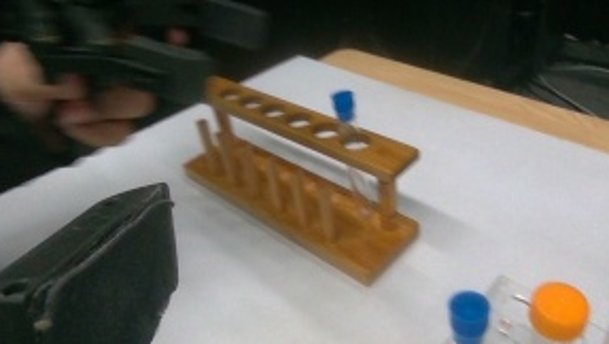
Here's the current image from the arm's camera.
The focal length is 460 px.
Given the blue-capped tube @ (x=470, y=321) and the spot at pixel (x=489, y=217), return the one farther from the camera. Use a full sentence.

Between the blue-capped tube @ (x=470, y=321) and the spot at pixel (x=489, y=217), the one lying at greater depth is the spot at pixel (x=489, y=217).

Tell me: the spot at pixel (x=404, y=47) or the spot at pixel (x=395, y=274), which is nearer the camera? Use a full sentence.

Of the two, the spot at pixel (x=404, y=47) and the spot at pixel (x=395, y=274), the one nearest the camera is the spot at pixel (x=395, y=274).

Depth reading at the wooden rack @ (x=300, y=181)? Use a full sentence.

The camera is separated from the wooden rack @ (x=300, y=181) by 35.1cm.

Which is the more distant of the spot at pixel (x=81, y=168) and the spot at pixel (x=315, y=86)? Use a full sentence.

Of the spot at pixel (x=81, y=168) and the spot at pixel (x=315, y=86), the more distant from the viewpoint is the spot at pixel (x=315, y=86).

